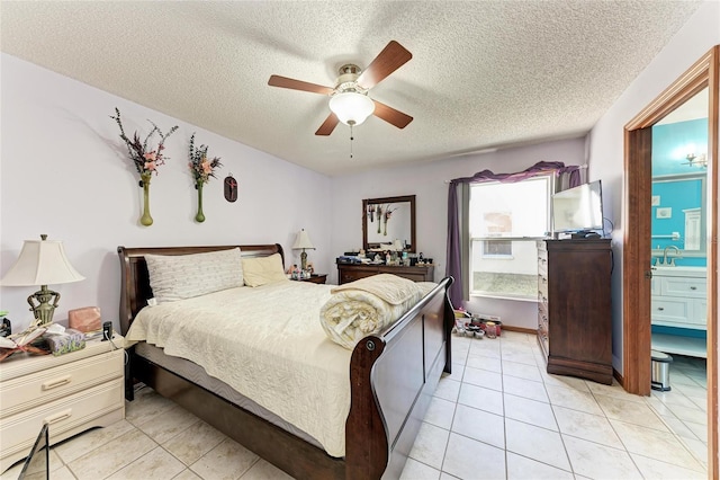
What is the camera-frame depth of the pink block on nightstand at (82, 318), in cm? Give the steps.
Opposite edges: (68, 319), (101, 320)
Real span across the line of sight ≈ 25.1 cm
Span in pixels = sqrt((101 - 68)^2 + (320 - 319)^2) = 33 px
Focal length ≈ 270 px
Depth = focal length * real span / span in pixels = 270 * 25.1 / 33 = 205.4 cm
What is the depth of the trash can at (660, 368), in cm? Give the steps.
Opposite edges: (661, 351), (659, 390)
Real span across the line of sight ≈ 32.4 cm
Span in pixels = sqrt((661 - 659)^2 + (390 - 351)^2) = 39 px
Depth = focal length * real span / span in pixels = 270 * 32.4 / 39 = 224.3 cm
